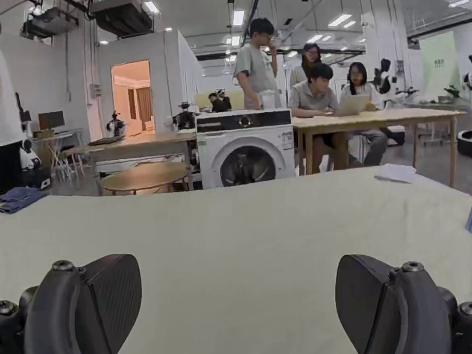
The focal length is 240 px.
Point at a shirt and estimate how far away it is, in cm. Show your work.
Position in the image: (250, 61)
Endpoints: (237, 54), (276, 85)
Apparent size = √((276 - 237)² + (85 - 54)²) = 50 px
Physical size ≈ 43.5 cm
Depth = focal length · physical size / apparent size = 240 · 43.5 / 50 = 208.8 cm
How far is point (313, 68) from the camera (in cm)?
215.2
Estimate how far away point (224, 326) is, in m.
0.31
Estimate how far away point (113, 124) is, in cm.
333.0
